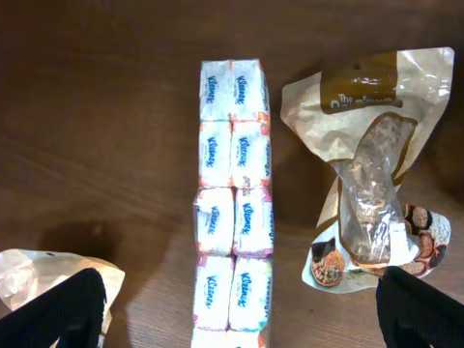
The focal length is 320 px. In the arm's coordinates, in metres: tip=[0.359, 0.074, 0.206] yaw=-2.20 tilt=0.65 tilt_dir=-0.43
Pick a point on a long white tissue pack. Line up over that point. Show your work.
Long white tissue pack: at (230, 193)
Going straight down, the gripper lands at: (282, 249)
Offset right in the picture ~ -0.037 m
Offset up in the picture ~ 0.046 m
Picture right, in the arm's axes = (cos(yaw), sin(yaw)) = (cos(-2.20), sin(-2.20)) = (-0.589, -0.808)
Picture up, in the arm's axes = (-sin(yaw), cos(yaw)) = (0.808, -0.589)
Move = offset right * picture right + offset up * picture up = -0.037 * (-0.589, -0.808) + 0.046 * (0.808, -0.589) = (0.059, 0.003) m
Goal = tip + move = (0.359, 0.074) + (0.059, 0.003) = (0.418, 0.077) m
Distance to move = sqrt(0.059**2 + 0.003**2) = 0.059 m
Lined up before the move (within 0.02 m)? 0.059 >= 0.02, so no
